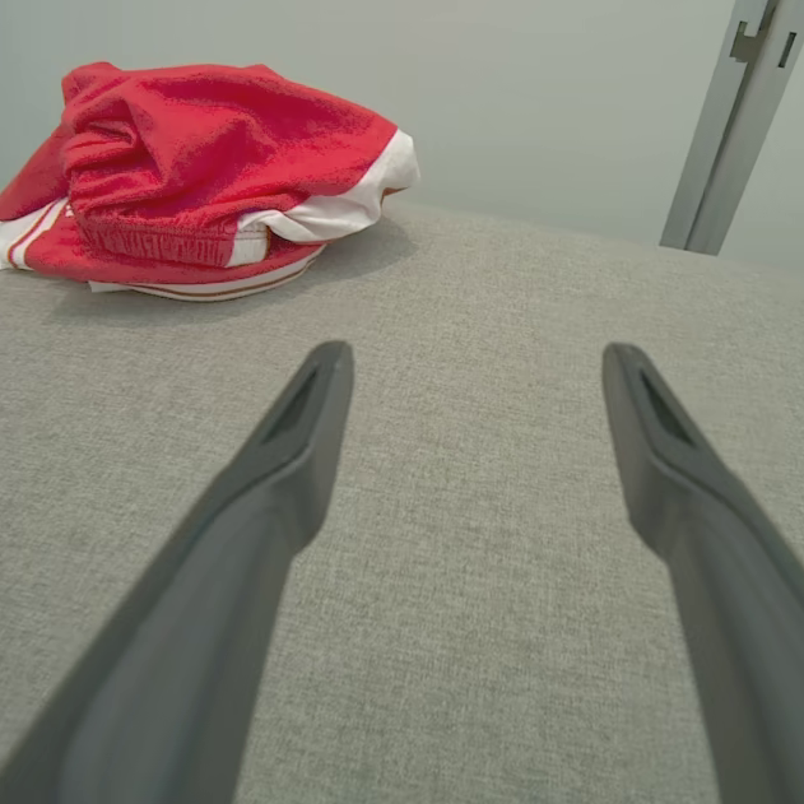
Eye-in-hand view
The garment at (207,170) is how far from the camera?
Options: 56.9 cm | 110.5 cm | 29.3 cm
29.3 cm
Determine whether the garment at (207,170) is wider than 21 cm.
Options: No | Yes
No
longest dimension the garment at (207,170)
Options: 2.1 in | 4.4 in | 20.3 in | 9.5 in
9.5 in
